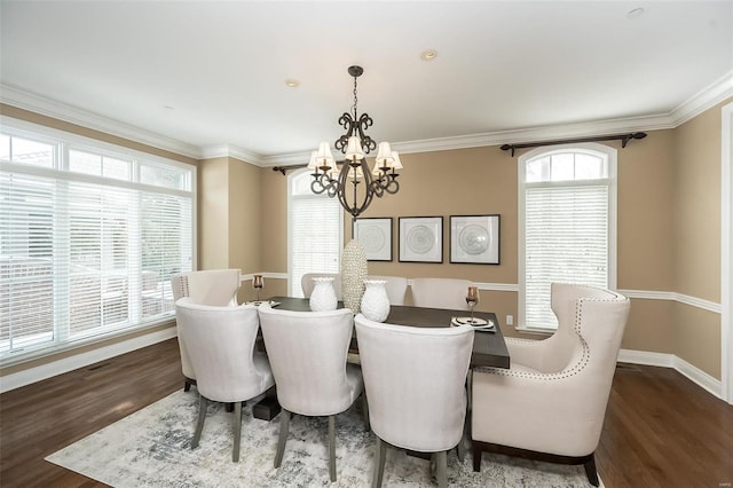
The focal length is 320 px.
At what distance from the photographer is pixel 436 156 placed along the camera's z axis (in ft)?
14.5

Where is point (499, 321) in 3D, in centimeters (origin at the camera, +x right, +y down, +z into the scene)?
(170, 99, 413)

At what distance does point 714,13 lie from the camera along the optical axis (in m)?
1.90

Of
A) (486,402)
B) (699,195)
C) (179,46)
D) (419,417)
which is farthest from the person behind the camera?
(699,195)

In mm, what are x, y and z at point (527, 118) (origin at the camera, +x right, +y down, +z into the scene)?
(1792, -1397, 3611)

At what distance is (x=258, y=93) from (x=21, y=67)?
178 centimetres

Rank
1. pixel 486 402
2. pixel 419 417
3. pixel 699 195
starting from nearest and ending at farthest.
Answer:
pixel 419 417 → pixel 486 402 → pixel 699 195

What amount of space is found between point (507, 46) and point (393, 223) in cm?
268

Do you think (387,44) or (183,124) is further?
(183,124)

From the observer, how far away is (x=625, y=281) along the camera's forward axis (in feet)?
12.1

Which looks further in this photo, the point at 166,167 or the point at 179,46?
the point at 166,167

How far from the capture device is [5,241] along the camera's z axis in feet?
9.59

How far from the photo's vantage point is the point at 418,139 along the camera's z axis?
4.36 m

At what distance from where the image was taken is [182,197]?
4.66m

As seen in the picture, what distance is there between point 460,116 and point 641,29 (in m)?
1.66

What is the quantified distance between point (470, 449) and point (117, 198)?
4471 millimetres

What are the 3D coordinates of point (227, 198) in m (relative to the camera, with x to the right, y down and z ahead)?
(-2.02, -0.66, 4.71)

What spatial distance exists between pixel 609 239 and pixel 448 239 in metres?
1.81

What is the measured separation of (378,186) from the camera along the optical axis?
2650mm

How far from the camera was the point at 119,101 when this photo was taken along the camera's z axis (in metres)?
3.21

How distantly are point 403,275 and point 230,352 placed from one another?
298cm

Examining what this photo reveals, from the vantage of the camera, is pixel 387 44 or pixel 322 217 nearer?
pixel 387 44

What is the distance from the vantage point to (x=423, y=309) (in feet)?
9.32
